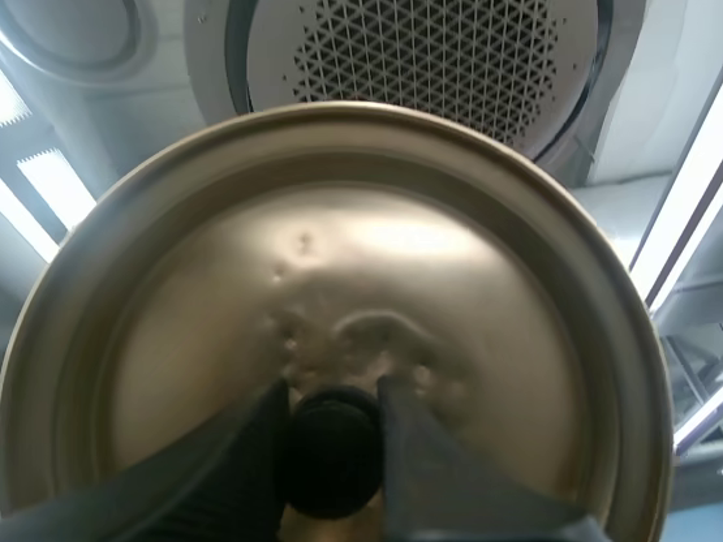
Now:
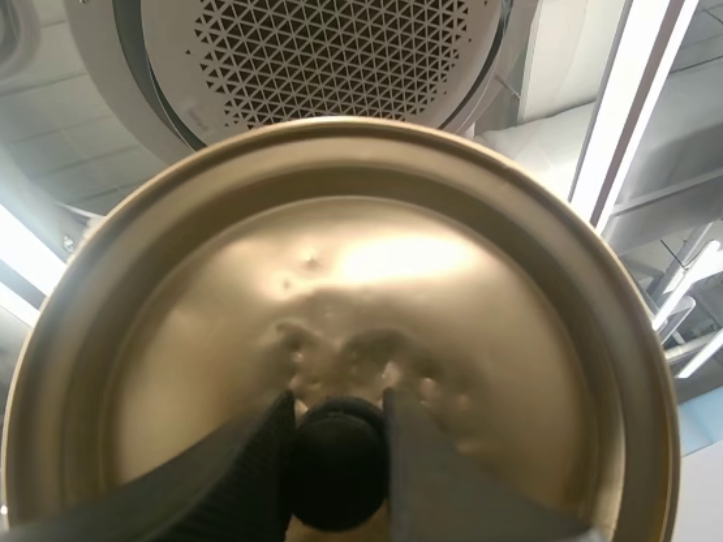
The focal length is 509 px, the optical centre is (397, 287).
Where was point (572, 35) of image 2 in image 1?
[656, 107]
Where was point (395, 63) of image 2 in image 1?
[477, 110]
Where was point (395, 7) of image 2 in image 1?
[486, 58]
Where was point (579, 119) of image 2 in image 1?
[651, 189]
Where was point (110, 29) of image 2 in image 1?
[219, 47]
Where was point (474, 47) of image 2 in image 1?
[557, 106]
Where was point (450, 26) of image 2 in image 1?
[536, 83]
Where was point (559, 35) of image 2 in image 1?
[643, 105]
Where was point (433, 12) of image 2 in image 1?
[521, 67]
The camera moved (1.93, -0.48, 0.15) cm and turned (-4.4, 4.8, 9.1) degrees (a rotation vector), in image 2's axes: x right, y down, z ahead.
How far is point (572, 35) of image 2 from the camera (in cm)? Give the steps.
In image 1: (656, 107)
Lens distortion: small
Without the rotation = (656, 107) rotated by (4.4, -4.8, -9.1) degrees = (578, 34)
Disparity in x = 578 - 572 = 6 px, too small to triangulate
Depth by eye ≈ 148.3 cm
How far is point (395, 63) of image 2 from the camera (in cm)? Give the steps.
In image 1: (477, 110)
Lens distortion: small
Without the rotation = (477, 110) rotated by (4.4, -4.8, -9.1) degrees = (403, 59)
Disparity in x = 403 - 395 = 8 px, too small to triangulate
Depth by eye ≈ 123.4 cm
